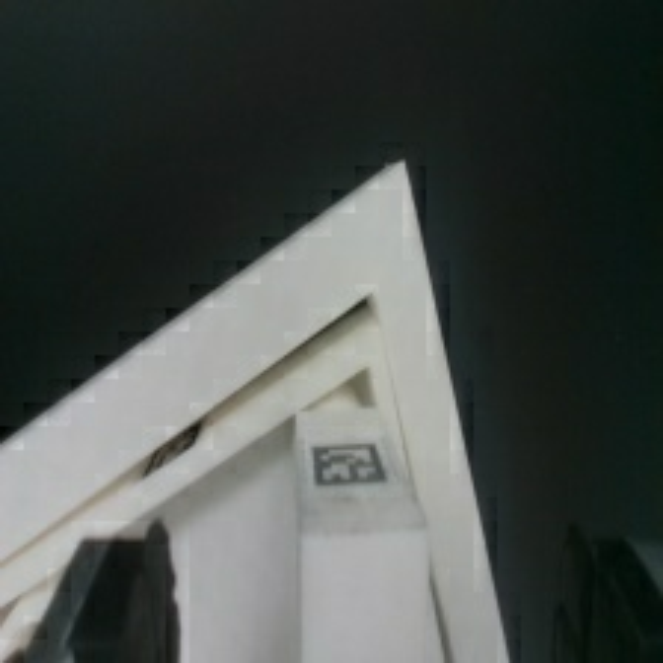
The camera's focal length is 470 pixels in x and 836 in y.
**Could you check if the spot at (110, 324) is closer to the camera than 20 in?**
yes

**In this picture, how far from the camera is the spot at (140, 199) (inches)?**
Looks like 7.1 in.

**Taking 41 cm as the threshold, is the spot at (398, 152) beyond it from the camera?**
no

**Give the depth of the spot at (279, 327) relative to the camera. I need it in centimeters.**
Approximately 16.2 cm.

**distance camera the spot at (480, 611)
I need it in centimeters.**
Roughly 17.7 cm from the viewpoint.

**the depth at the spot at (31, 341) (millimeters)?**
182 mm or so.

